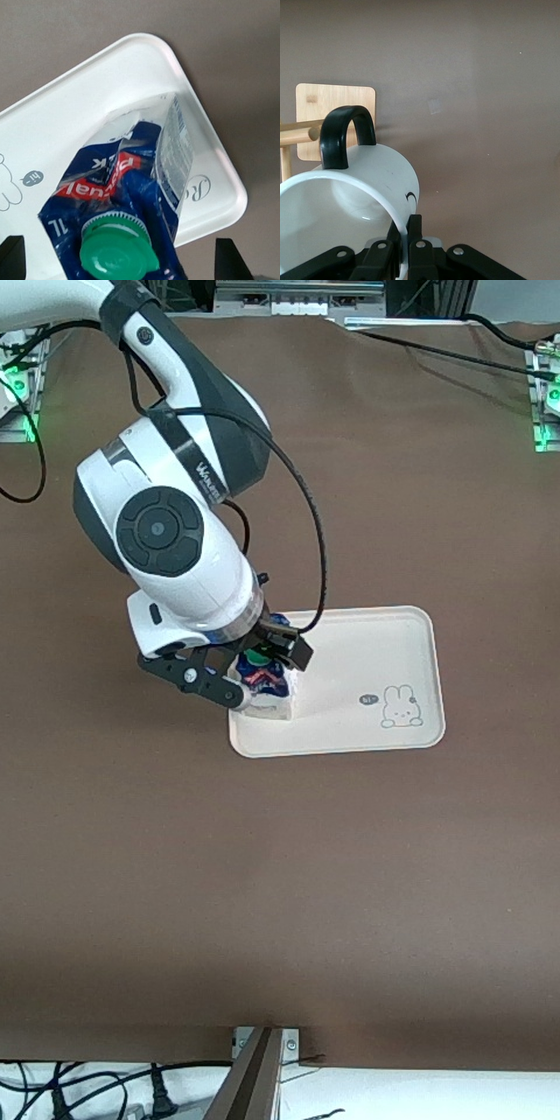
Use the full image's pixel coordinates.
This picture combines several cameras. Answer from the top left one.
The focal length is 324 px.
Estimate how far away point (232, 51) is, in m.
0.30
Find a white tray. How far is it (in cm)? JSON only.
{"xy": [77, 136], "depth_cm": 33.4}
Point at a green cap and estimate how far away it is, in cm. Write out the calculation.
Location: (116, 255)
Opposite edges: (81, 264), (147, 236)
Apparent size = sqrt((147 - 81)**2 + (264 - 236)**2) = 72 px
True size ~ 3.1 cm
Distance from the camera = focal length * true size / apparent size = 324 * 3.1 / 72 = 13.9 cm
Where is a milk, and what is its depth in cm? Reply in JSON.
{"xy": [126, 211], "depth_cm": 13.8}
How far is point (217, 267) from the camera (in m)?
0.14
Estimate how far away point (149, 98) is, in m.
0.31
